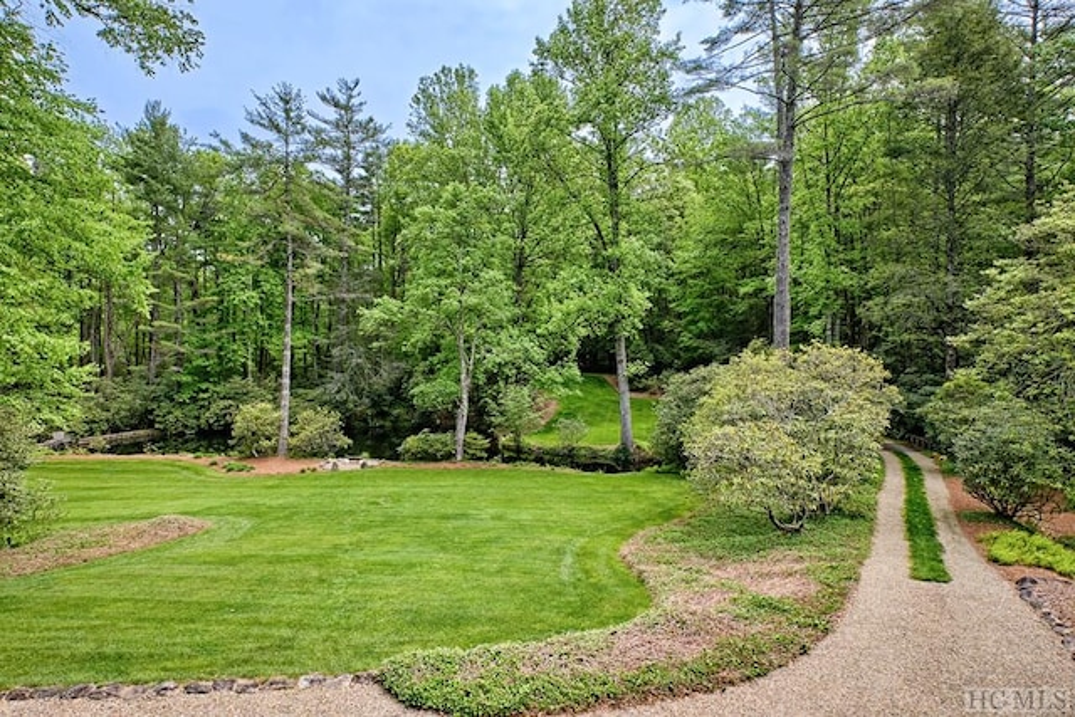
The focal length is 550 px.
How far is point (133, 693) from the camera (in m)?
5.000
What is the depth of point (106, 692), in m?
5.000
